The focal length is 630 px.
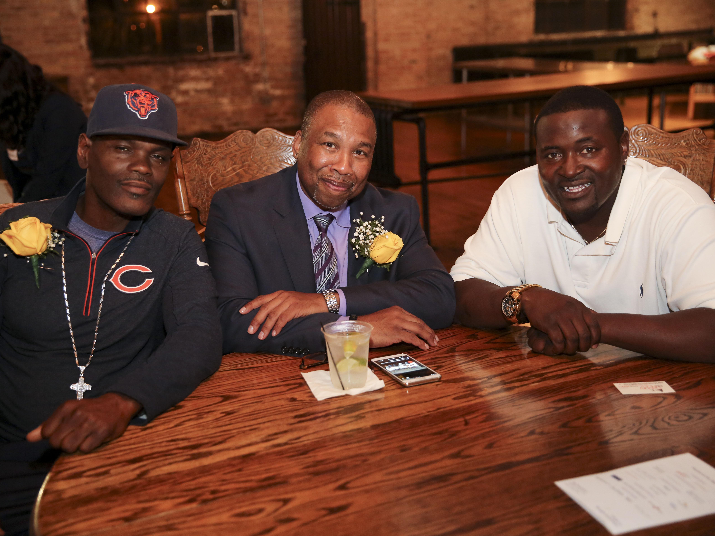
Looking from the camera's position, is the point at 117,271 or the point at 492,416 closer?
the point at 492,416

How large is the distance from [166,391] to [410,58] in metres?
11.2

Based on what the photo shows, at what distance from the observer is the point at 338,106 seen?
2.04m

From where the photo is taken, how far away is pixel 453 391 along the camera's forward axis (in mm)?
1411

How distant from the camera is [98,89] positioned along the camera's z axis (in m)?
10.0

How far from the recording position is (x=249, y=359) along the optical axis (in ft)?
5.46

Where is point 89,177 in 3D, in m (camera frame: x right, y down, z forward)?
(-0.75, -0.26, 1.76)

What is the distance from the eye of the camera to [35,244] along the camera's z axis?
61.4 inches

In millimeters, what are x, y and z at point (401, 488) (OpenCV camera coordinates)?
(75, 377, 1077)

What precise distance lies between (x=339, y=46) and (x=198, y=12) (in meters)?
2.35

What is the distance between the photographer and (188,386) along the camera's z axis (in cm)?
143

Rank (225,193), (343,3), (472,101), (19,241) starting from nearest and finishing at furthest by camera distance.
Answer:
1. (19,241)
2. (225,193)
3. (472,101)
4. (343,3)

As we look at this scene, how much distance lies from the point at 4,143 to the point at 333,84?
7.79 meters

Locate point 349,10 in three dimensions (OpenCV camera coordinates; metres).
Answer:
(-0.13, -4.32, 10.55)

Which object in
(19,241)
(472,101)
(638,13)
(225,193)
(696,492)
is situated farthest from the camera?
(638,13)

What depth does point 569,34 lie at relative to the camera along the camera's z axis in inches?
519

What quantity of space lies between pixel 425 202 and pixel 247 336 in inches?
135

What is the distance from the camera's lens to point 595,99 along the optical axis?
1.82m

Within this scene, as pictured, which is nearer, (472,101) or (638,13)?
(472,101)

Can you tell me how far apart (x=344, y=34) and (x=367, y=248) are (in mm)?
9453

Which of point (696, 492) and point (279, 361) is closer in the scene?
point (696, 492)

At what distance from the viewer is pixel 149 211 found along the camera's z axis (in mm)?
1818

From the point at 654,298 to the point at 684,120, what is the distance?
908 centimetres
